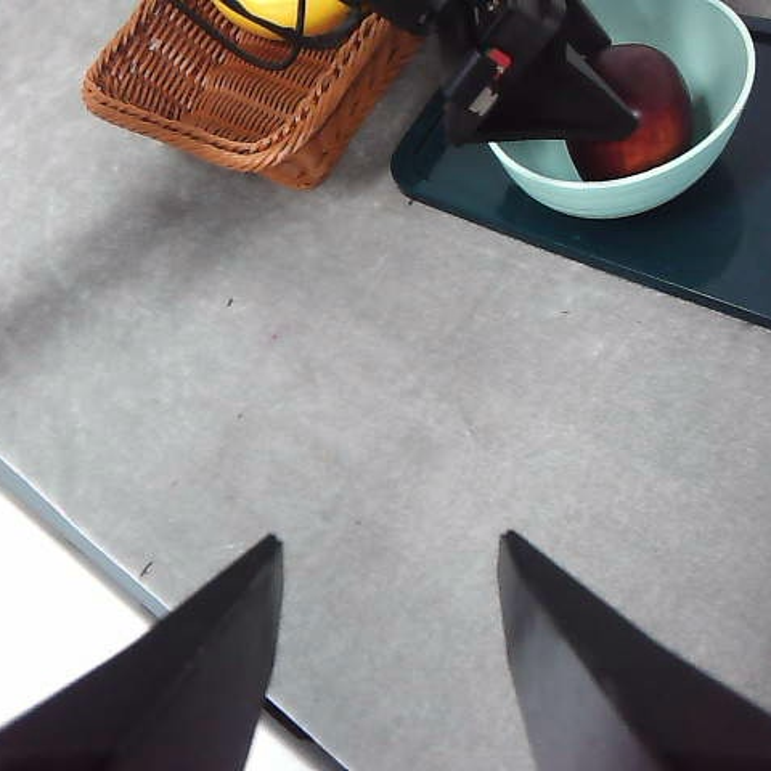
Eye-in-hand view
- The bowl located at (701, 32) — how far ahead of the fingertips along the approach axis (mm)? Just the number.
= 261
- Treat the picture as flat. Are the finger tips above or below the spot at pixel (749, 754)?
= above
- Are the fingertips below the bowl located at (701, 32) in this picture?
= yes
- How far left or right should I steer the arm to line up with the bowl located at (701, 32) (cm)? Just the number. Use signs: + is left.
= -14.2
